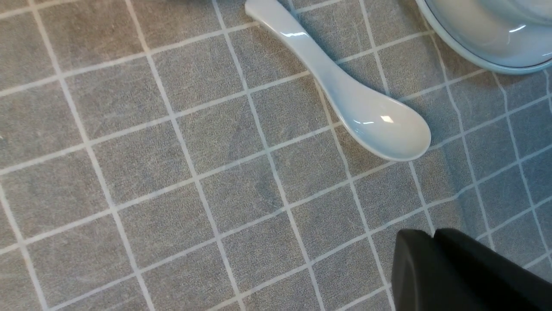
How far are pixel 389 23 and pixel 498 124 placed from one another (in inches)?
4.66

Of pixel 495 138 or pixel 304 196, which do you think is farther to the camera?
pixel 495 138

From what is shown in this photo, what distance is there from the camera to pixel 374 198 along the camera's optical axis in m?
0.272

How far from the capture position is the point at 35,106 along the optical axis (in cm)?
21.3

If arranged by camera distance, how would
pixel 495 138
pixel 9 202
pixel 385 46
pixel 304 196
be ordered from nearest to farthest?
pixel 9 202
pixel 304 196
pixel 385 46
pixel 495 138

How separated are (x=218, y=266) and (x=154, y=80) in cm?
11.9

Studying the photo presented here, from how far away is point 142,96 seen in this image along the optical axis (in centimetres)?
22.9

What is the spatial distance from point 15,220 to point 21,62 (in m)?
0.085

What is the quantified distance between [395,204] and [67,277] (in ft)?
0.689

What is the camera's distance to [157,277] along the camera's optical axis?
0.749 feet

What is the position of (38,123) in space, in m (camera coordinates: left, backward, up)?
(0.130, -0.213, 0.020)

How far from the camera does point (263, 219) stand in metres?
0.248

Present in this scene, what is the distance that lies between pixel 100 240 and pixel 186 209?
0.050 meters

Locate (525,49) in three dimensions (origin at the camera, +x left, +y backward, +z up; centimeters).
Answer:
(-18.6, -29.3, 8.3)

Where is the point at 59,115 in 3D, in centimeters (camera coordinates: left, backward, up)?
(12.0, -21.6, 2.5)

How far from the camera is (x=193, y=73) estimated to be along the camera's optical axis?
0.781 feet

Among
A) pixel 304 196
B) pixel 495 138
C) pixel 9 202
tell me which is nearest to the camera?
pixel 9 202

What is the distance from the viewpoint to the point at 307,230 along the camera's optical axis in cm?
25.6

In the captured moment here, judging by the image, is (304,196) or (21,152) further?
(304,196)

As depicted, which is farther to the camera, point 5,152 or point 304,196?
point 304,196

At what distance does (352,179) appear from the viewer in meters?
0.267

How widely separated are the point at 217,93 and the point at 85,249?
0.383ft

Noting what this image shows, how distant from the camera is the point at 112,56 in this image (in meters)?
0.225
